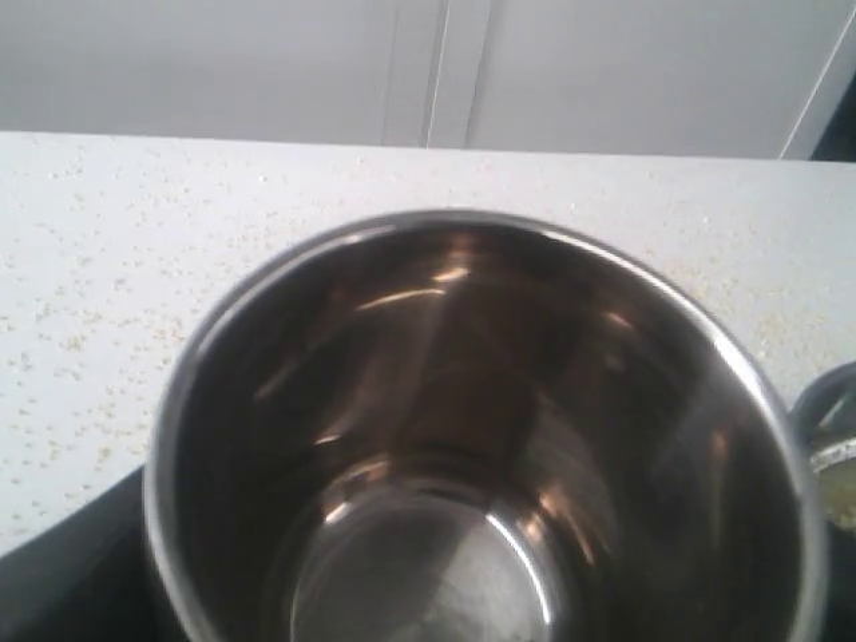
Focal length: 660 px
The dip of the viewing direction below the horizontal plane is 39 degrees.
